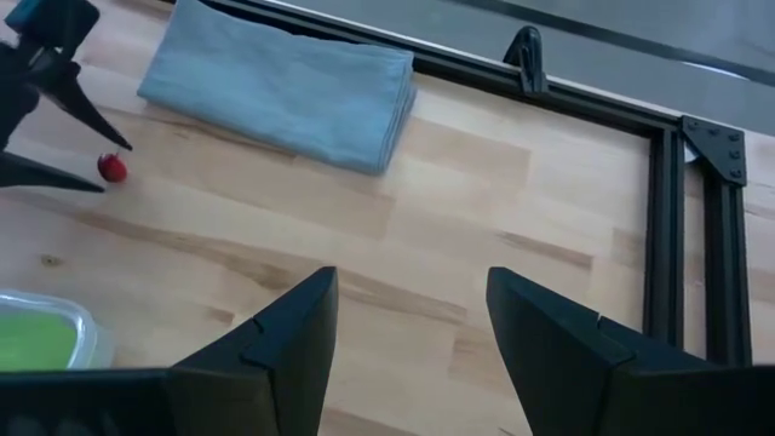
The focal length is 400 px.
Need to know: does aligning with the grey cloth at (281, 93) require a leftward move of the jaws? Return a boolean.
True
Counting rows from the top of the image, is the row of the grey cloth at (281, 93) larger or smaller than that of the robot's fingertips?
Smaller.
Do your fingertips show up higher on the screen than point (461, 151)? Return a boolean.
False.
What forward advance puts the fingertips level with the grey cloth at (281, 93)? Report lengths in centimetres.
Around 30 cm.
